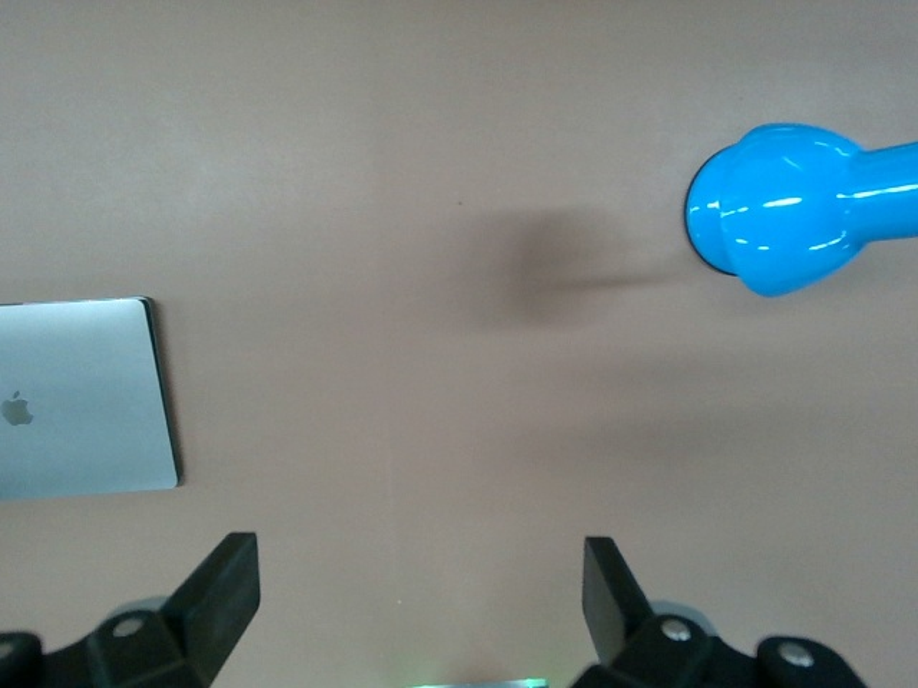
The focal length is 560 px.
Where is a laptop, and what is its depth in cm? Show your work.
Position in the image: (83, 414)
Endpoints: (78, 301), (90, 493)
Size in pixels = sqrt((90 - 78)^2 + (493 - 301)^2) = 192 px
Actual size ≈ 21.0 cm
Distance from the camera = focal length * actual size / size in pixels = 560 * 21.0 / 192 = 61.2 cm
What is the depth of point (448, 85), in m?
0.557
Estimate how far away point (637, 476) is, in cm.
64.5
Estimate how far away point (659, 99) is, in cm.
57.1
